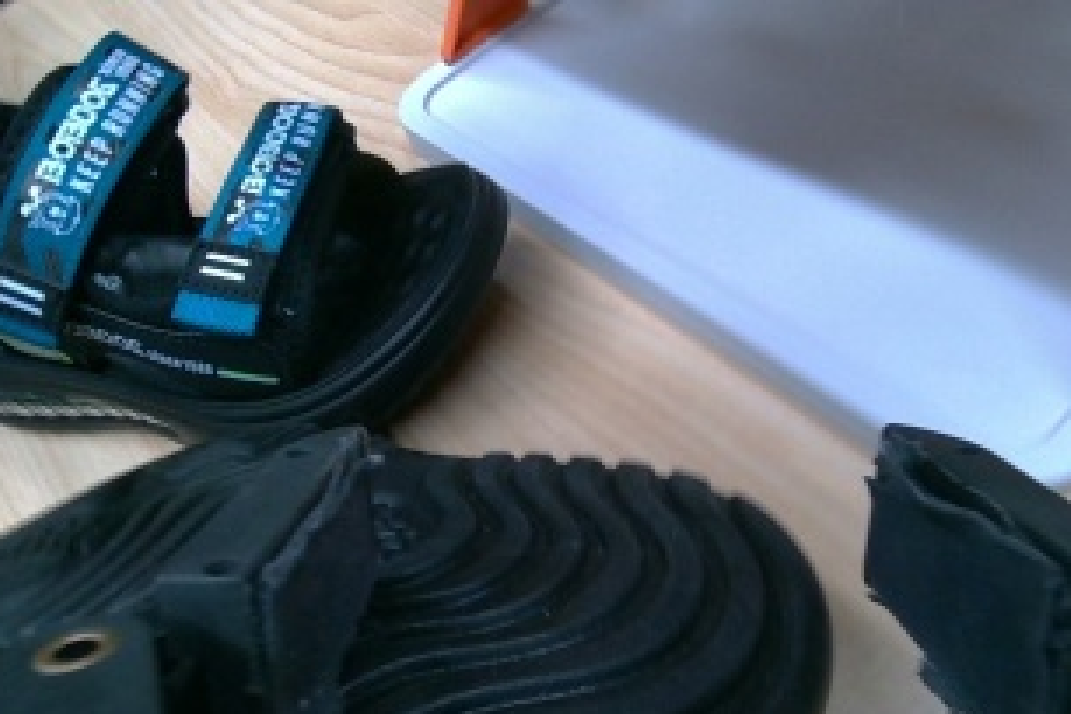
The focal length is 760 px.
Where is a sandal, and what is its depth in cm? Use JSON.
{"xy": [271, 313], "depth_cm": 17.5}
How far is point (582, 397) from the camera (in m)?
0.203
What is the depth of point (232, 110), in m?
0.313
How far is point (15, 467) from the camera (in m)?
0.234
